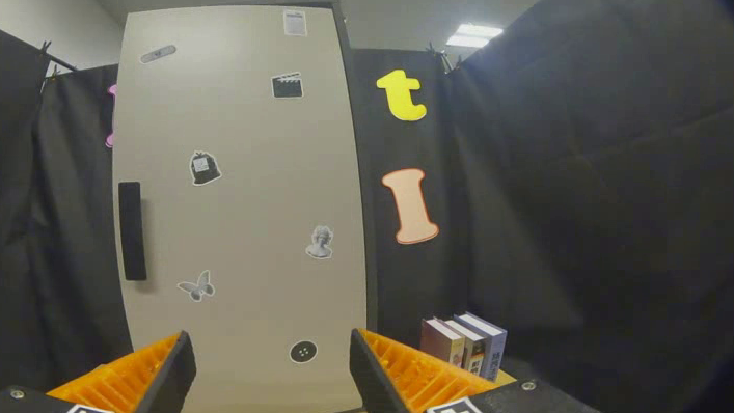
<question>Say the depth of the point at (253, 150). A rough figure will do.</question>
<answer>roughly 15 in</answer>
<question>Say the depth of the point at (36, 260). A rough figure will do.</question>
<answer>roughly 28 in</answer>
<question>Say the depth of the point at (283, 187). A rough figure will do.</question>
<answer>roughly 15 in</answer>
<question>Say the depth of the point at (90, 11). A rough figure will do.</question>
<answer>roughly 58 in</answer>
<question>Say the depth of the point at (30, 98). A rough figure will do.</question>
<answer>roughly 30 in</answer>
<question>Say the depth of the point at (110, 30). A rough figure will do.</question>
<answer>roughly 73 in</answer>
